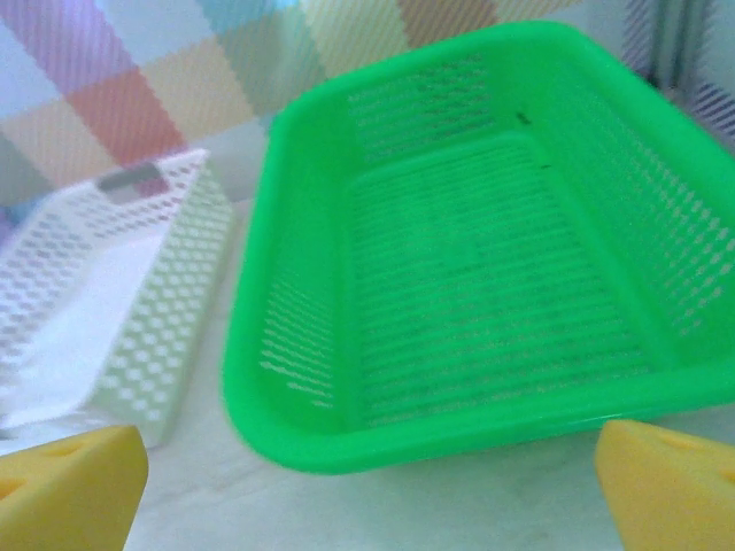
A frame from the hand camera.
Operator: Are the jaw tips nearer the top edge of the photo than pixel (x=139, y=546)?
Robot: Yes.
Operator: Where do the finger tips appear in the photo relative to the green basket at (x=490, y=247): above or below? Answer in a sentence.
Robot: The finger tips appear below the green basket at (x=490, y=247) in the photo.
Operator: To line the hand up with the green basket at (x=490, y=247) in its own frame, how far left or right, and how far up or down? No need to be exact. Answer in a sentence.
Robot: It's 0.10 m right and 0.06 m down in the gripper's frame.
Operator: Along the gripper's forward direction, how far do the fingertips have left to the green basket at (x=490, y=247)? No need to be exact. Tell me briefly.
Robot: 0.26 m forward.
